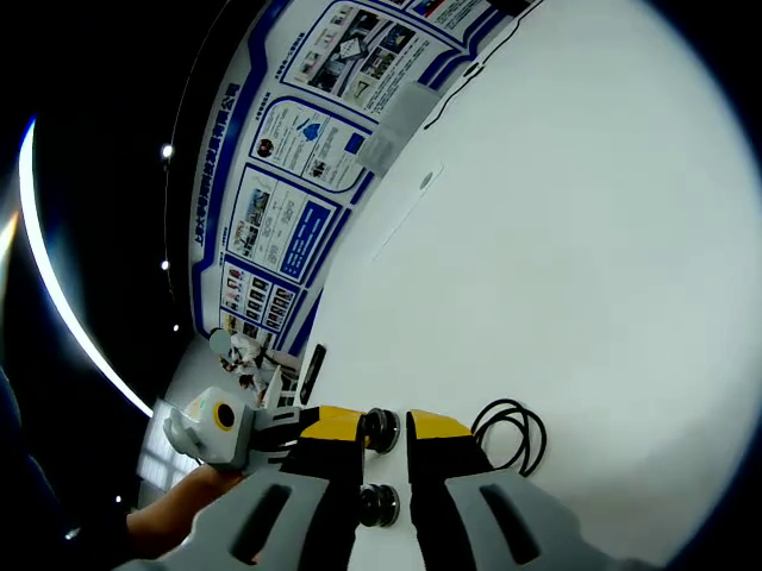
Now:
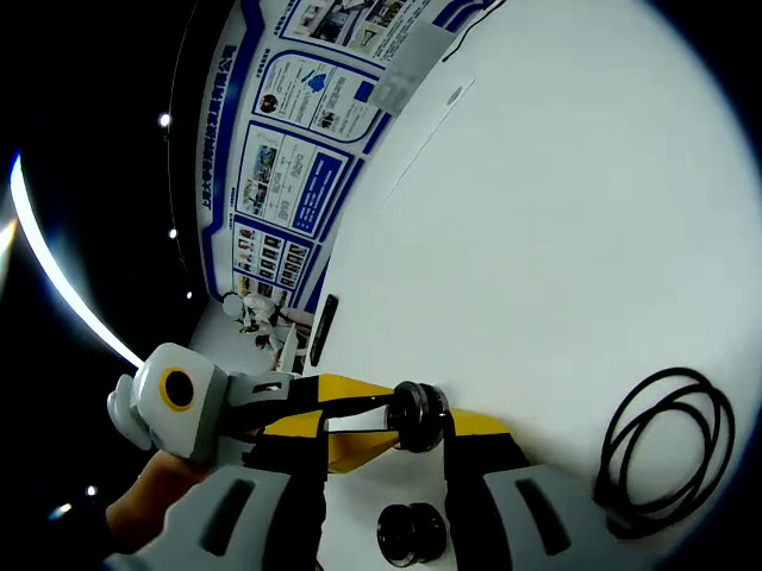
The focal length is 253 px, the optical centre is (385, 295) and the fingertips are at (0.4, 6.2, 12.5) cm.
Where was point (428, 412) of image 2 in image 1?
[386, 427]
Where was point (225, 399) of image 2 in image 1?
[253, 425]
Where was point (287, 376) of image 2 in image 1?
[296, 408]
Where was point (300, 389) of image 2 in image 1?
[307, 416]
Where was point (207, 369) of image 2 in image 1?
[241, 403]
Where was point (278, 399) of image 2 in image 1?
[292, 422]
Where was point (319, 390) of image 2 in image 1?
[320, 416]
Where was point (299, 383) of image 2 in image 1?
[306, 412]
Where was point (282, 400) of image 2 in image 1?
[296, 423]
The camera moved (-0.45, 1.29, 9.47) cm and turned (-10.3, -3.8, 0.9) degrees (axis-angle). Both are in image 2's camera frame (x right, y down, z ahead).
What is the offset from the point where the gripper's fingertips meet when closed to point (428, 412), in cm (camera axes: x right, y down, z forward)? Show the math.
In image 1: (386, 427)
Lens distortion: too large to triangulate
Depth by eye ≈ 12.0 cm
Right of the camera ≈ 2.2 cm
Down from the camera ≈ 6.1 cm
From the fingertips = (right, down, depth) - fingertips = (2.2, 6.1, 12.0) - (0.4, 6.2, 12.5) = (1.8, -0.1, -0.5) cm
Would the fingertips close on that exact spot? yes
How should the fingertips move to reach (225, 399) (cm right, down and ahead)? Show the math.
In image 1: (253, 425)
Lens distortion: large, but it mostly cancels out here
With the camera's turn undone = (253, 425) rotated by (10.3, 3.8, -0.9) degrees = (283, 371)
Disparity in x = 283 - 225 = 58 px
Pixels from centre = 283 - 385 = -102 px
Depth = (focal length × move right - pixels from centre × move ahead) / disparity = (253 × (-0.45) - (-102) × 9.47) / 58 = (-113.85 - (-965.94)) / 58 = 852.09 / 58 = 14.7 cm
Right of the camera ≈ -11.7 cm
Down from the camera ≈ 7.6 cm
From the fingertips = (right, down, depth) - fingertips = (-11.7, 7.6, 14.7) - (0.4, 6.2, 12.5) = (-12.1, 1.4, 2.2) cm
Would the fingertips close on that exact spot? no
